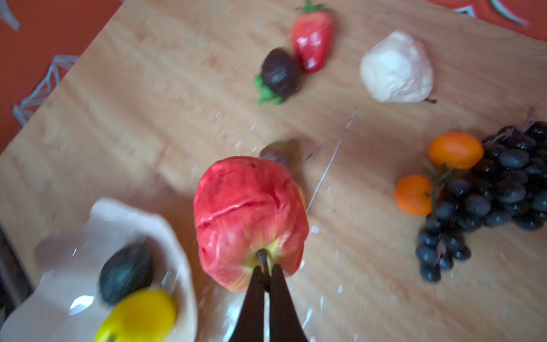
The surface at (x=282, y=303) is how far from the camera? About 6.8 cm
The surface at (x=214, y=142) is how far from the camera? About 30.7 cm
The surface at (x=148, y=105) is how far from the camera? About 35.1 cm
